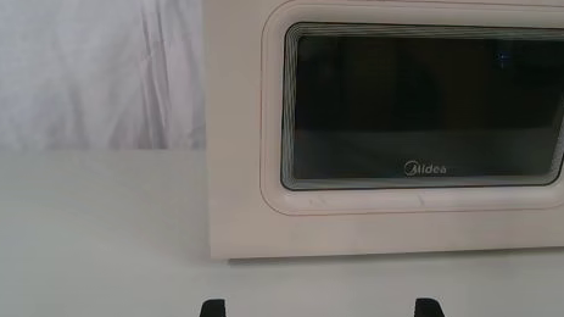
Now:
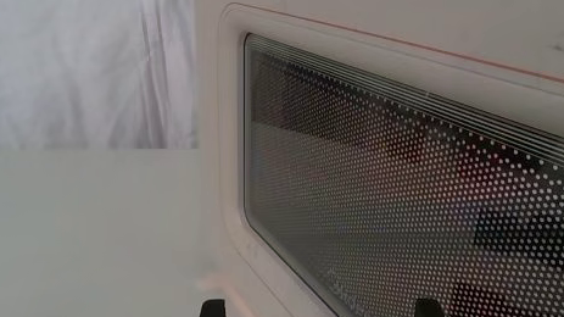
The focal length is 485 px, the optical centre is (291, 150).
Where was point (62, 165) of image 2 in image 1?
[64, 165]
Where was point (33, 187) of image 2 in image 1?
[35, 188]
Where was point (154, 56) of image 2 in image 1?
[155, 57]
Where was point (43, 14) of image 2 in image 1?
[44, 14]
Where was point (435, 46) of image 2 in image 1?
moved
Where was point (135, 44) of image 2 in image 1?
[136, 45]
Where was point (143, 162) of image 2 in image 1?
[144, 163]
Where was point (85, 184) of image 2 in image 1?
[87, 185]
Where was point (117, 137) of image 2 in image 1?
[118, 137]
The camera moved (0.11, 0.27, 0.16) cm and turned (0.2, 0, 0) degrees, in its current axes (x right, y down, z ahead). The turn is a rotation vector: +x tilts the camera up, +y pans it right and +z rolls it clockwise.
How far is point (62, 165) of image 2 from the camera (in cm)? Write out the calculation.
In image 1: (64, 165)
Lens distortion: small
Corrected for the turn = (64, 165) rotated by (-0.2, 0, 0) degrees = (64, 167)
Disparity in x = 64 − 62 = 2 px, too small to triangulate
Depth ≈ 57.5 cm
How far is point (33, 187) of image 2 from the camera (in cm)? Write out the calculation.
In image 1: (35, 188)
Lens distortion: small
Corrected for the turn = (35, 188) rotated by (-0.2, 0, 0) degrees = (35, 190)
Disparity in y = 190 − 187 = 3 px, too small to triangulate
Depth ≈ 52.0 cm
